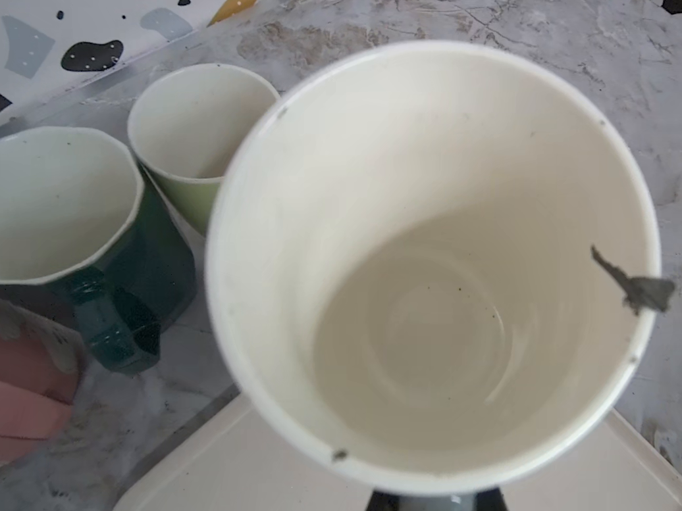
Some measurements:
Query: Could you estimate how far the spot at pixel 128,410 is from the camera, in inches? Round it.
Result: 12
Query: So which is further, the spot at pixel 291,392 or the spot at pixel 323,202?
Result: spot at pixel 323,202
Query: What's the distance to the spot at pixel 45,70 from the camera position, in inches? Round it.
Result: 17
